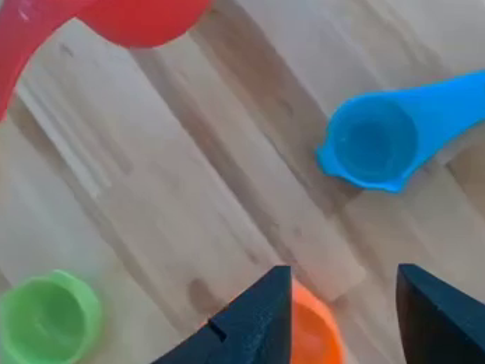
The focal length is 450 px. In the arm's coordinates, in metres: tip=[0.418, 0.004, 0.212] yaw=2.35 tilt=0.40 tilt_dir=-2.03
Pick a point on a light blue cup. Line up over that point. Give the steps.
Light blue cup: pixel (389, 135)
Going straight down, the gripper lands at: (362, 236)
Offset right in the picture ≈ 0.019 m
Offset up in the picture ≈ 0.072 m
Picture right, in the arm's axes = (cos(yaw), sin(yaw)) = (cos(2.35), sin(2.35)) = (-0.703, 0.711)
Picture up, in the arm's axes = (-sin(yaw), cos(yaw)) = (-0.711, -0.703)
Move = offset right × picture right + offset up × picture up = 0.019 × (-0.703, 0.711) + 0.072 × (-0.711, -0.703) = (-0.065, -0.037) m
Target = tip + move = (0.418, 0.004) + (-0.065, -0.037) = (0.353, -0.033) m
Length of the move = √((-0.065)² + (-0.037)²) = 0.075 m
Lined up before the move (within 0.02 m)? 0.075 ≥ 0.02, so no
